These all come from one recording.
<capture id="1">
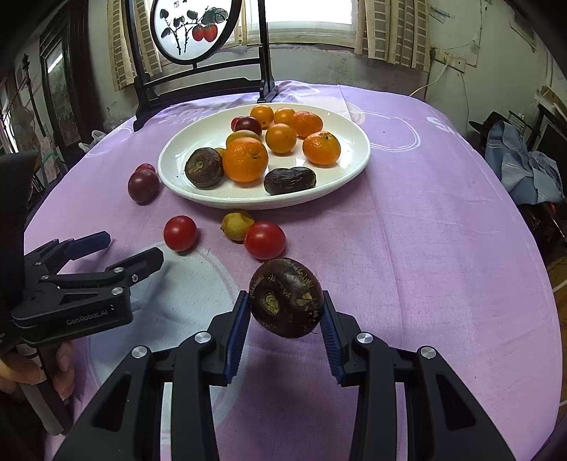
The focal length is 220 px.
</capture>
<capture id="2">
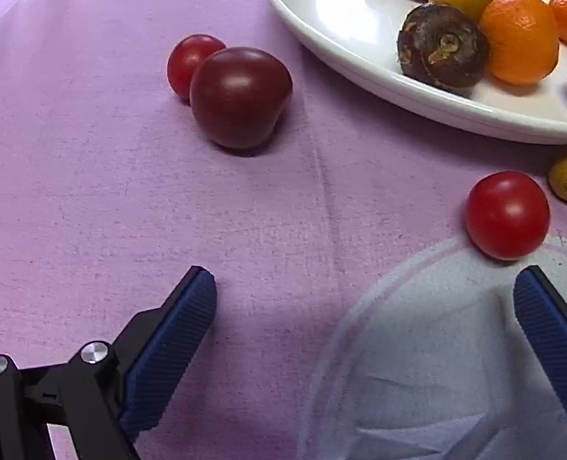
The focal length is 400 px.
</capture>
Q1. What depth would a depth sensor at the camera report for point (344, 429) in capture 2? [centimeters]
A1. about 10.6 cm

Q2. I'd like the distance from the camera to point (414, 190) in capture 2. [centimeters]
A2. about 14.3 cm

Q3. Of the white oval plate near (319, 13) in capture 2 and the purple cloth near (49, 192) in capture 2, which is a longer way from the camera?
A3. the white oval plate

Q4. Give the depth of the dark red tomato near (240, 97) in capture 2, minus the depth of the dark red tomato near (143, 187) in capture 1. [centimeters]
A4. -6.8 cm

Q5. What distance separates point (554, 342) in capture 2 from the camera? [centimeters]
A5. about 7.8 cm

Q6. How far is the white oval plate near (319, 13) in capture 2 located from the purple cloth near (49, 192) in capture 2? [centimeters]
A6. about 16.6 cm

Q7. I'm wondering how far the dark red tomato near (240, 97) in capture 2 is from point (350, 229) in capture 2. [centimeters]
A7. about 6.2 cm

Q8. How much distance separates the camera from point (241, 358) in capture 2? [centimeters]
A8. about 12.0 cm

